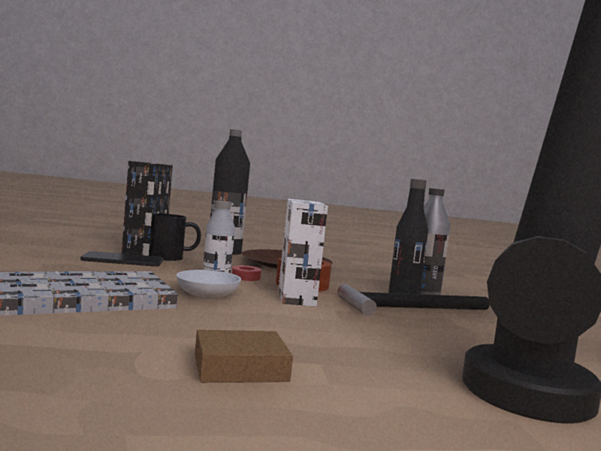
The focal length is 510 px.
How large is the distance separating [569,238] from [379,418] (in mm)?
257

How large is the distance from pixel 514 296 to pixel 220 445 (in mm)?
319

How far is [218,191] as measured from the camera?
49.49 inches

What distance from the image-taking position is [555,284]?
1.628 ft

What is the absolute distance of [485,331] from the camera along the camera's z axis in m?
0.812

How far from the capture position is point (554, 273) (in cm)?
49.6

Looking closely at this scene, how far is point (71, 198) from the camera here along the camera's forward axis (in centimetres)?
231.9

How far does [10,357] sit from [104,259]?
1.686 feet

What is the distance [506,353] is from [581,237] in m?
0.143

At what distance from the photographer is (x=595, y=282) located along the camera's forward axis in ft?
1.579

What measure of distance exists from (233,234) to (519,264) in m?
0.554

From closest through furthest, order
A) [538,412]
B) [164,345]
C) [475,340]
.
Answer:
1. [538,412]
2. [164,345]
3. [475,340]

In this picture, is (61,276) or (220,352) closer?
(220,352)

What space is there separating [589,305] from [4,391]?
54.0 cm

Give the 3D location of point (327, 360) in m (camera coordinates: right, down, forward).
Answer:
(0.032, 0.160, 0.604)

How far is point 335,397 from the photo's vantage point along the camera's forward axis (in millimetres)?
504

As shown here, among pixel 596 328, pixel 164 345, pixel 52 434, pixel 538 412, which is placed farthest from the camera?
pixel 596 328

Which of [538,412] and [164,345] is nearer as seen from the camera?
[538,412]

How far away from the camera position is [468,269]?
146.0 cm

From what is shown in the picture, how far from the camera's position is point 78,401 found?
0.438 metres

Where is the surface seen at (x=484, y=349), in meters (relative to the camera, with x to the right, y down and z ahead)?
(0.217, 0.146, 0.598)

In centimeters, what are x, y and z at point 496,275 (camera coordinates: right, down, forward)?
(20.1, 5.1, 51.9)
